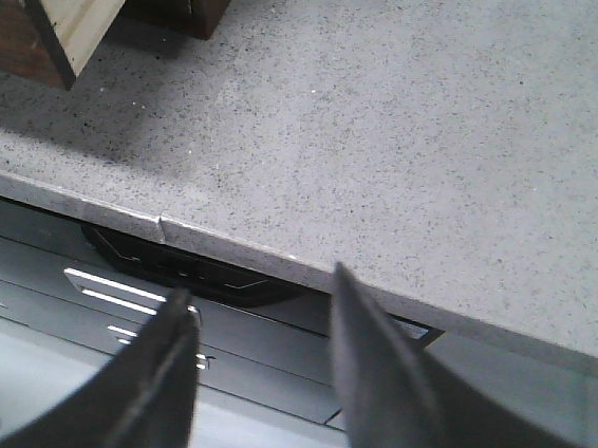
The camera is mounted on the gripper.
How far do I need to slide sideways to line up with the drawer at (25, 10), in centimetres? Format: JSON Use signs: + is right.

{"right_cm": -10.4}

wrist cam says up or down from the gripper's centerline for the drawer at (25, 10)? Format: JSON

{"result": "up"}

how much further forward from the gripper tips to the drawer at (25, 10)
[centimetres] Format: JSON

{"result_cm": 14.1}

